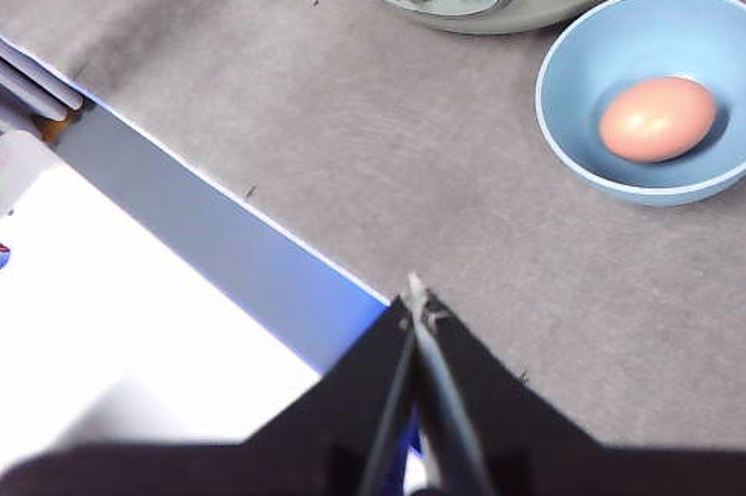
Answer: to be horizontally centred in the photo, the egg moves left.
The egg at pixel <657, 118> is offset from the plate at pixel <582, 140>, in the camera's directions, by 3.2 centimetres to the right, 0.9 centimetres up and 2.6 centimetres back.
